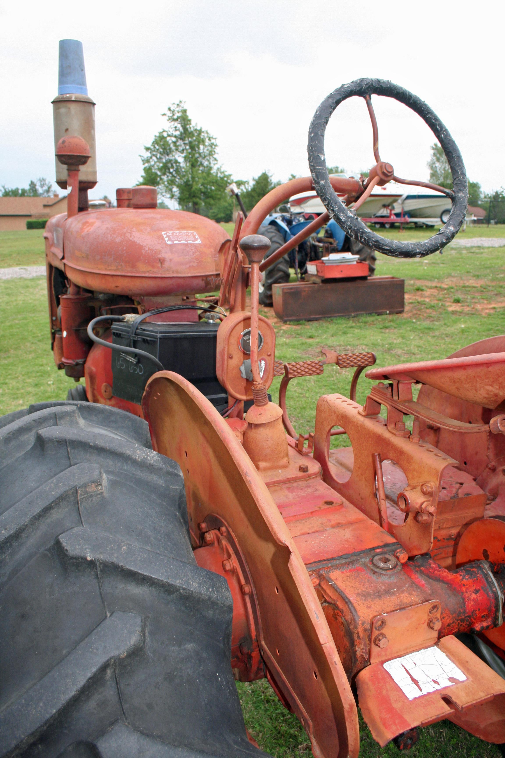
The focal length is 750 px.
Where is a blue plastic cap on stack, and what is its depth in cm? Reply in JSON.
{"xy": [71, 68], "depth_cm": 237.7}
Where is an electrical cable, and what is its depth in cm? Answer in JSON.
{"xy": [134, 327], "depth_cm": 170.7}
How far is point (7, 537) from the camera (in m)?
1.03
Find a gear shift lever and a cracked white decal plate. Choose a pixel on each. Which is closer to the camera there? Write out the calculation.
Gear shift lever: at (262, 412), depth: about 150.0 cm
Cracked white decal plate: at (424, 672), depth: about 112.2 cm
Compare the depths: 112.2 < 150.0
Closer to the camera: cracked white decal plate
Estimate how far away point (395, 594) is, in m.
1.17
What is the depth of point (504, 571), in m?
1.25
